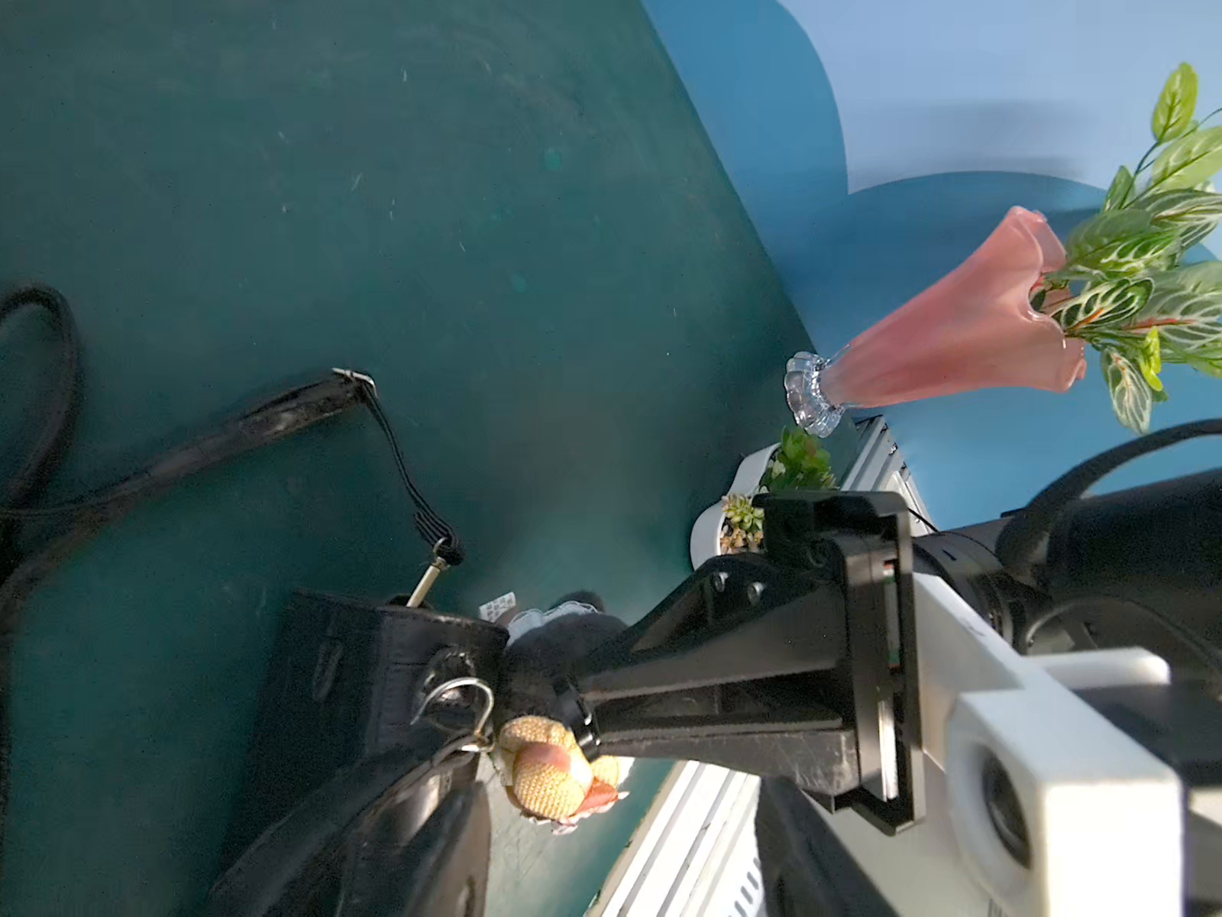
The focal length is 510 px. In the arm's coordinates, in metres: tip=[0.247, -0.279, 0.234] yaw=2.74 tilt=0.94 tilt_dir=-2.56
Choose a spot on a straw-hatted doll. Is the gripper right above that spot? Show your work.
Straw-hatted doll: at (551, 774)
Spot straight below the gripper: (462, 711)
Error right in the image ≈ 0.018 m
Error up in the image ≈ -0.015 m
Image right, in the arm's axes = (cos(yaw), sin(yaw)) = (cos(2.74), sin(2.74)) = (-0.920, 0.391)
Image up, in the arm's axes = (-sin(yaw), cos(yaw)) = (-0.391, -0.920)
Move = error right × image right + error up × image up = 0.018 × (-0.920, 0.391) + (-0.015) × (-0.391, -0.920) = (-0.011, 0.021) m
Goal = tip + move = (0.247, -0.279) + (-0.011, 0.021) = (0.236, -0.258) m
Length of the move = √((-0.011)² + 0.021²) = 0.024 m
Lined up (within 0.02 m)? 0.024 ≥ 0.02, so no
